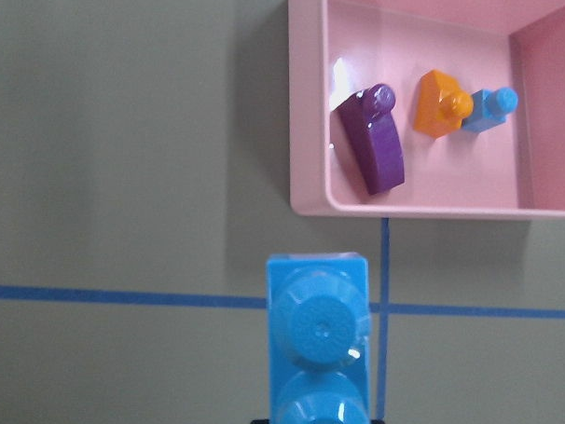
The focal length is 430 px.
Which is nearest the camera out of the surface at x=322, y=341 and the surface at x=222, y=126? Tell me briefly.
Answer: The surface at x=322, y=341, by the look of it.
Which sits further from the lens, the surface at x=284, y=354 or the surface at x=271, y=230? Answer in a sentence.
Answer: The surface at x=271, y=230 is the more distant one.
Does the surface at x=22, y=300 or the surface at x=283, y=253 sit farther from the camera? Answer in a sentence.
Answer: The surface at x=283, y=253 is farther.
